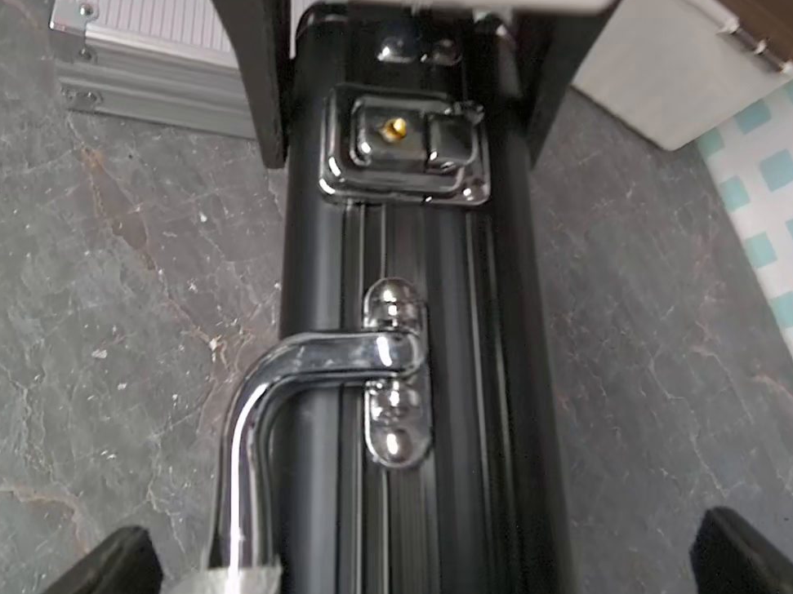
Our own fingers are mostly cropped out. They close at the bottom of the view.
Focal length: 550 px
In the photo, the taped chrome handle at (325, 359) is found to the left of the gripper.
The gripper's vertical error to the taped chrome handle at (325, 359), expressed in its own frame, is 2.5 cm up.
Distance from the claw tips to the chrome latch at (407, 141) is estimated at 8.3 cm.
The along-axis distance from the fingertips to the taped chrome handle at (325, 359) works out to 2.2 cm.
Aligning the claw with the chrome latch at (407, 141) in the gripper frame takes 0.3 cm left and 5.3 cm up.
